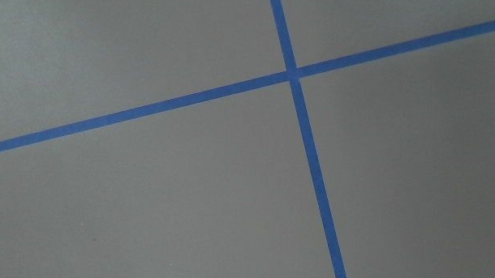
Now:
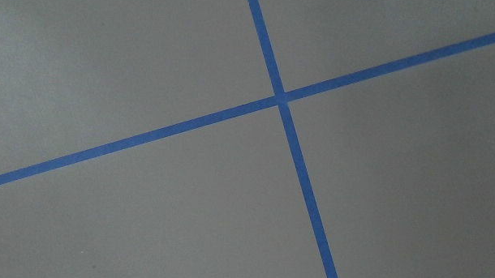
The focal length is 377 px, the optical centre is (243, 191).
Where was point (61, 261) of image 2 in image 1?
[60, 232]
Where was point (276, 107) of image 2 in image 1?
[287, 82]
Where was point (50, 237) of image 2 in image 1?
[50, 207]
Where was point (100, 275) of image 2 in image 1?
[99, 249]
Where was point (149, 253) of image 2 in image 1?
[151, 227]
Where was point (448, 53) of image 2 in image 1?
[466, 34]
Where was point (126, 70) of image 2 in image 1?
[133, 38]
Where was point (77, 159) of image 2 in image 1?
[79, 128]
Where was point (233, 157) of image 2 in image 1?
[240, 133]
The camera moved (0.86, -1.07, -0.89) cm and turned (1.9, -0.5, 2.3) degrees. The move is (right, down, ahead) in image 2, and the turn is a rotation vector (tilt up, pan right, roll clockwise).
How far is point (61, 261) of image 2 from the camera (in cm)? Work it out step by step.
Same point in image 1: (60, 232)
Lens distortion: small
Without the rotation = (60, 232) rotated by (-1.9, 0.5, -2.3) degrees = (65, 252)
Disparity in y = 252 − 261 = -9 px, too small to triangulate
Depth by eye ≈ 38.5 cm
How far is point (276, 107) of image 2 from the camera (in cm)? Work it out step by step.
Same point in image 1: (287, 82)
Lens distortion: small
Without the rotation = (287, 82) rotated by (-1.9, 0.5, -2.3) degrees = (286, 94)
Disparity in y = 94 − 107 = -13 px
Pixels from centre = 94 − 191 = -97 px
Depth = (focal length × move down − pixels from centre × move ahead) / disparity = (377 × (-1.07) − (-97) × (-0.89)) / (-13) = (-403.39 − 86.33) / (-13) = -489.72 / (-13) = 37.7 cm
